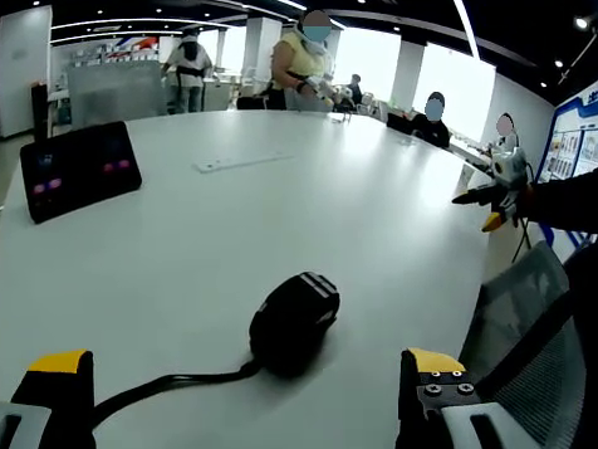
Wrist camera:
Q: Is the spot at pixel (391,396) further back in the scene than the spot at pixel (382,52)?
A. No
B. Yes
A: A
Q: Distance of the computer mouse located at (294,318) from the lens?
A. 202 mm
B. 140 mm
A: A
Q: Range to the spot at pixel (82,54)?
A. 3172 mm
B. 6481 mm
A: A
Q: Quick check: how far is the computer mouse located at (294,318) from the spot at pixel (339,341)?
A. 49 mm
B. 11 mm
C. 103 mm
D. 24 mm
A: C
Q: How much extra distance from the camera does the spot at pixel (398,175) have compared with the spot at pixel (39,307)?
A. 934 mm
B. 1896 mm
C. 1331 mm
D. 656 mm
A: D
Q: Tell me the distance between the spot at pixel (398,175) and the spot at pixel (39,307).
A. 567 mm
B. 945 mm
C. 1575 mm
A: B
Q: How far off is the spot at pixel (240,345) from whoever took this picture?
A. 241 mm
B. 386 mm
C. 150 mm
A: A
